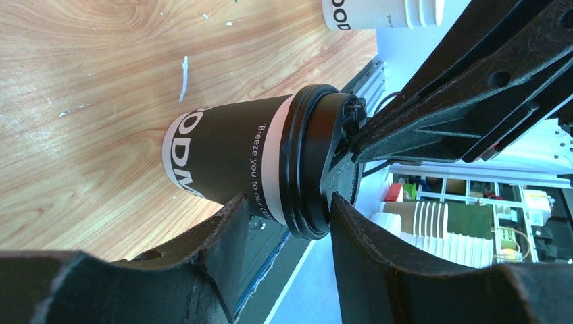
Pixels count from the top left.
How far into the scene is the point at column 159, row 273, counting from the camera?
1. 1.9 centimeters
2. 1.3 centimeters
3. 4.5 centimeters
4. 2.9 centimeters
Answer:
3
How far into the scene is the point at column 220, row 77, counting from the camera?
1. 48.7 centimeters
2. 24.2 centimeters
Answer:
2
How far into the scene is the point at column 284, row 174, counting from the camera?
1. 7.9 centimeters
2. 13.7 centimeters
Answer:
2
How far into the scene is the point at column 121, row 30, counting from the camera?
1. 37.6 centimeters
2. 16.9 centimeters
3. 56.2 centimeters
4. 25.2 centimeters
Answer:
2
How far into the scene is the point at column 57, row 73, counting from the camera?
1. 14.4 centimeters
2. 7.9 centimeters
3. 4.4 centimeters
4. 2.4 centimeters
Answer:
1
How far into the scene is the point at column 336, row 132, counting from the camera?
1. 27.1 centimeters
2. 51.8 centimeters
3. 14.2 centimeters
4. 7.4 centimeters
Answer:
3
